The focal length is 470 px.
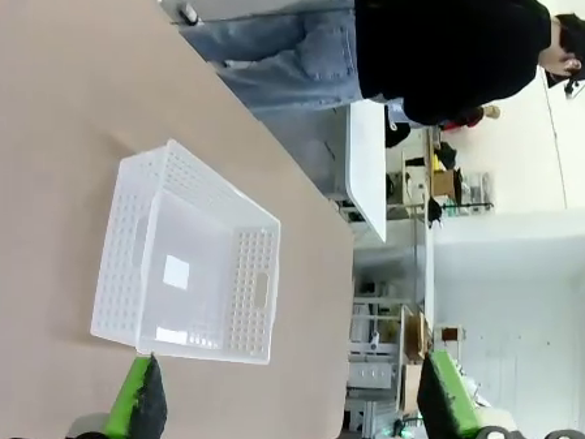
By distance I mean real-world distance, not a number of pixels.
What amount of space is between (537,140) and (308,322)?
4.06 m

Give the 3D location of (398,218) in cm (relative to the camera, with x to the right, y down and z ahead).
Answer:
(106.8, -1.3, 470.0)

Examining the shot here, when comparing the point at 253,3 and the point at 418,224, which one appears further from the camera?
the point at 418,224

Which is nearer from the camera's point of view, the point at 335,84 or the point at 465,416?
the point at 465,416

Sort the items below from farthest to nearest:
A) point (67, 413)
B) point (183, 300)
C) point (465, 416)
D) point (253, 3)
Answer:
point (253, 3)
point (183, 300)
point (67, 413)
point (465, 416)

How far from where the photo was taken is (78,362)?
42.0 cm

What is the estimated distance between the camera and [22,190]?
0.37 metres

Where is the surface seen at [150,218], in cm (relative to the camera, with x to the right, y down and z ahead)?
(-13.3, -0.1, 43.1)

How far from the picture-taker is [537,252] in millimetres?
4315

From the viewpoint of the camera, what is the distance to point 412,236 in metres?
4.65

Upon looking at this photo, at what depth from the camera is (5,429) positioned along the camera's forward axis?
0.33 m

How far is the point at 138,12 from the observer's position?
518 mm

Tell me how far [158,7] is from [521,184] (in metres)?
4.46

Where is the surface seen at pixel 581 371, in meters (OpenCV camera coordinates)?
(3.017, 1.580, 4.098)

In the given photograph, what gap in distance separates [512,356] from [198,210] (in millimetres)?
4927

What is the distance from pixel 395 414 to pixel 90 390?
303.5 centimetres

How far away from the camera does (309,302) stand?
99.1cm

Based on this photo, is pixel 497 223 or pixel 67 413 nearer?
pixel 67 413

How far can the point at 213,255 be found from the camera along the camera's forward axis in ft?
2.17

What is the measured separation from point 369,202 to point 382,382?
7.939 ft

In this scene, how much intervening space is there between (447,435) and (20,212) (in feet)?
1.29

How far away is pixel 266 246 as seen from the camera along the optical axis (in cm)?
69.7

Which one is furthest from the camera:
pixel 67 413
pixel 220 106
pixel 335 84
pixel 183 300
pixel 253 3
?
pixel 253 3
